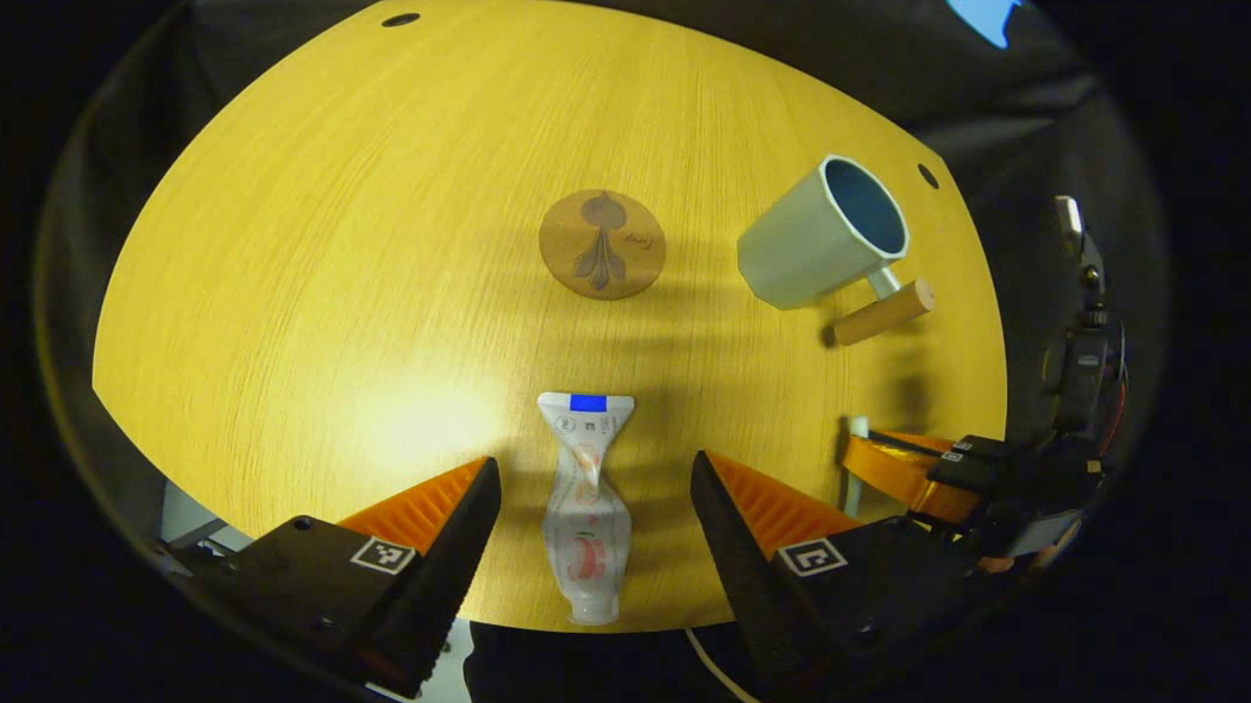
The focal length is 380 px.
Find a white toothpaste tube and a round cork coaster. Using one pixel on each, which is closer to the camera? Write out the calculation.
White toothpaste tube: pixel (588, 523), depth ≈ 15.5 cm
Round cork coaster: pixel (598, 232), depth ≈ 23.8 cm
Comparison: 15.5 < 23.8
Closer to the camera: white toothpaste tube
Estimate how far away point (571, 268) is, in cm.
22.5
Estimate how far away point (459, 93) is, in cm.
26.3
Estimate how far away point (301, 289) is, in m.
0.18
